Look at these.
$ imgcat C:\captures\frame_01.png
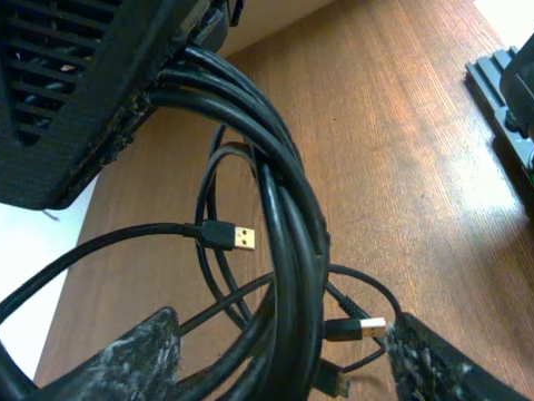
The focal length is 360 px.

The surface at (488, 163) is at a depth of 392 mm.
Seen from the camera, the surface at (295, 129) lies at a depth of 586 mm.
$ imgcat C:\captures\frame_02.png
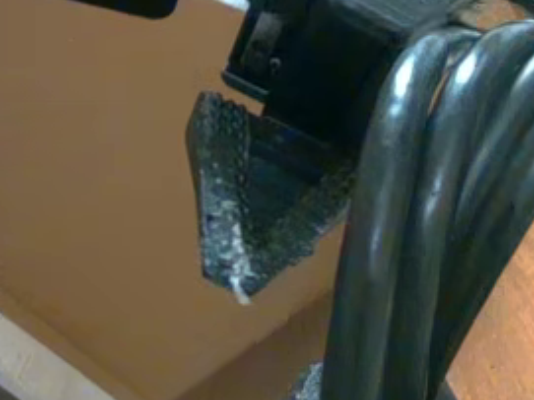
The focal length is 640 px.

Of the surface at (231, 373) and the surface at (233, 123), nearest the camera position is the surface at (233, 123).
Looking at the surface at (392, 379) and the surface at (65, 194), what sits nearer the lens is the surface at (392, 379).
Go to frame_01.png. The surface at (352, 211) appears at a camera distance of 451 mm.
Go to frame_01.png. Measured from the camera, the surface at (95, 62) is 86 mm away.
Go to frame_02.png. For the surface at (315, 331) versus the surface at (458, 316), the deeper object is the surface at (315, 331).
